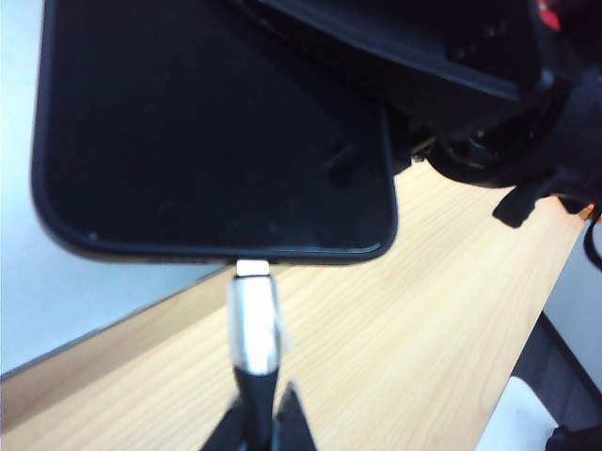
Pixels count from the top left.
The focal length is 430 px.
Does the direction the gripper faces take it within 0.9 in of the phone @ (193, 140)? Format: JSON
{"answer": false}
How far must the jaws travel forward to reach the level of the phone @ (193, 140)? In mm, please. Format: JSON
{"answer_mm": 19}
